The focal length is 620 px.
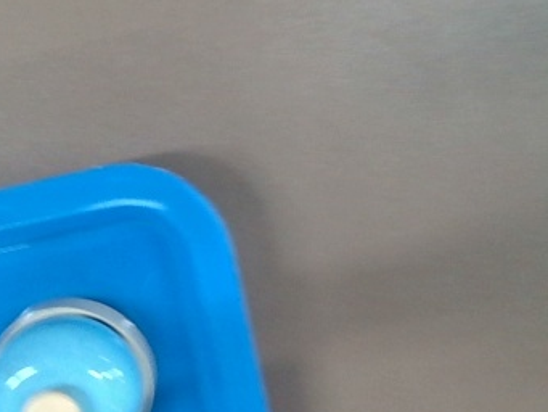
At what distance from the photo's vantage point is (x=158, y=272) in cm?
24.0

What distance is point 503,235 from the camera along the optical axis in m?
0.25

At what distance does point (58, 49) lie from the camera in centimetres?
22.9

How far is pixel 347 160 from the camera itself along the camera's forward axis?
245 millimetres

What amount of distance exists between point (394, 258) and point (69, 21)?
153mm

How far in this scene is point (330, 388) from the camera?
25.7 centimetres

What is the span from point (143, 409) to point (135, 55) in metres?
0.13

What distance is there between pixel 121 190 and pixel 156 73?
5.4 cm

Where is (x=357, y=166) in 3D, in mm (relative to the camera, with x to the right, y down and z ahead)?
(32, -15, 245)

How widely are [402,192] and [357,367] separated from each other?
0.243 feet

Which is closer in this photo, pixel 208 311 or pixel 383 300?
pixel 208 311

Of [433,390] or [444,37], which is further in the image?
[433,390]

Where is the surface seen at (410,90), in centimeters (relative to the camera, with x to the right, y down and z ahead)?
(5.1, -4.3, 24.3)

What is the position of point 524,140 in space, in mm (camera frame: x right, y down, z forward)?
(95, -24, 249)

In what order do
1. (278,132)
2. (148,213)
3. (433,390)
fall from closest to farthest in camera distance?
(148,213), (278,132), (433,390)

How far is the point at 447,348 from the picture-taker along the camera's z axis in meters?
0.26

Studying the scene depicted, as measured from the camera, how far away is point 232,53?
23.5 cm

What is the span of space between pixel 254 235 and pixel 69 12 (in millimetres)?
108

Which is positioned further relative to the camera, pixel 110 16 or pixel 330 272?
pixel 330 272

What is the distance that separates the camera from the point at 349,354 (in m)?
0.26

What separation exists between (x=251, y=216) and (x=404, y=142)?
0.212 feet

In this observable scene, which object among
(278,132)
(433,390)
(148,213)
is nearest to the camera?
(148,213)

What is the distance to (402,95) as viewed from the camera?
0.797ft
